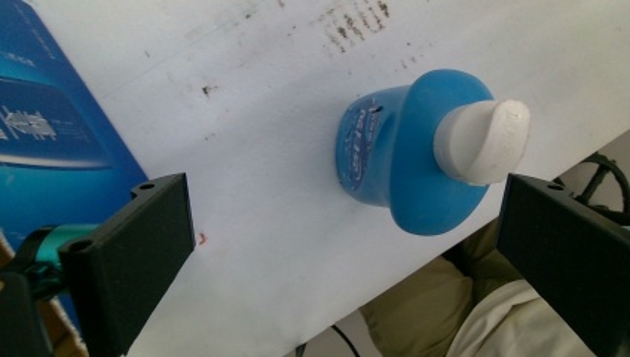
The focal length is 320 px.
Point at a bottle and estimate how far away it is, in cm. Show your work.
Pixel: (431, 139)
Edge pixels: (388, 205), (470, 76)
Size in pixels = sqrt((470 - 388)^2 + (205 - 76)^2) = 153 px
Physical size: about 7.2 cm
Depth = focal length * physical size / size in pixels = 320 * 7.2 / 153 = 15.1 cm
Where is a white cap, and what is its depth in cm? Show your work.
Pixel: (482, 131)
Edge pixels: (482, 101), (482, 183)
Size in pixels = 183 - 101 = 82 px
Physical size: about 3.1 cm
Depth = focal length * physical size / size in pixels = 320 * 3.1 / 82 = 12.1 cm
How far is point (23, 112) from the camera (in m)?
0.18
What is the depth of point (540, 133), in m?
0.33
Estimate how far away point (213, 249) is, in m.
0.30
